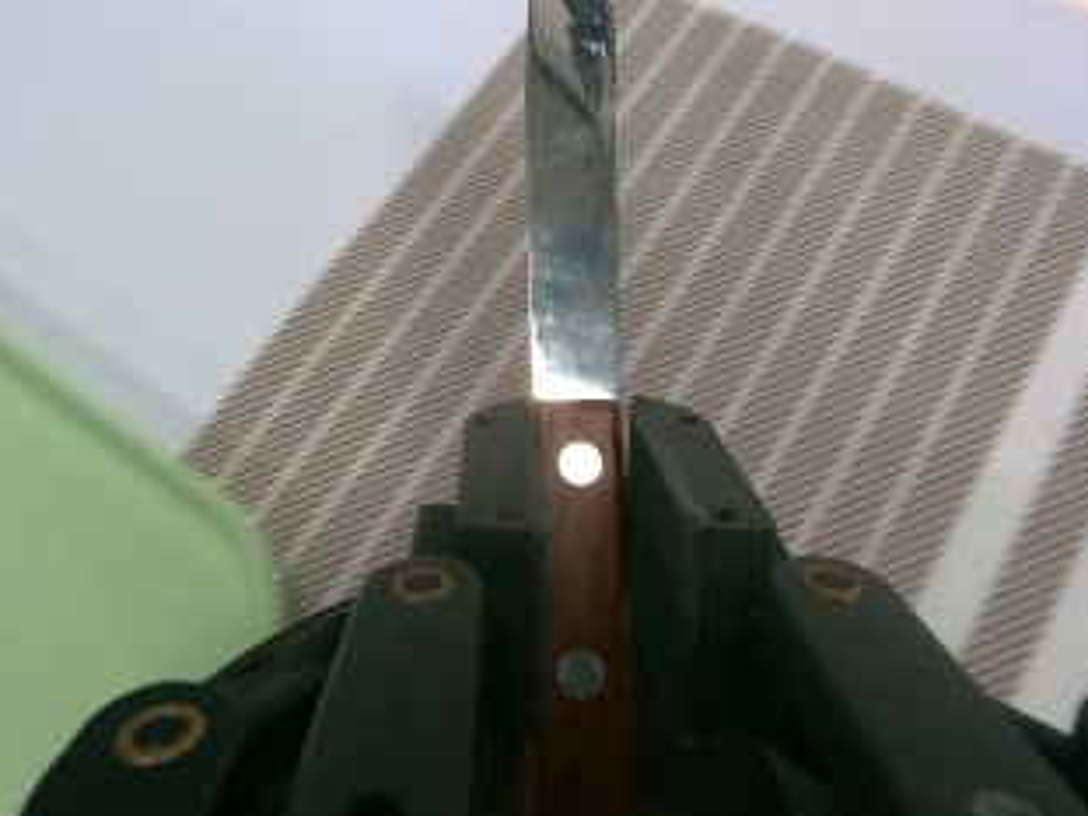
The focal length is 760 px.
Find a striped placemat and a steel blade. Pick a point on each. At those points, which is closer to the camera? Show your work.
Striped placemat: at (904, 316), depth ≈ 17.2 cm
Steel blade: at (575, 246), depth ≈ 10.2 cm
Comparison: 10.2 < 17.2
Closer to the camera: steel blade
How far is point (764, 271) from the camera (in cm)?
17.9
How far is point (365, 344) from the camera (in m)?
0.181
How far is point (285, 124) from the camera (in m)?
0.206
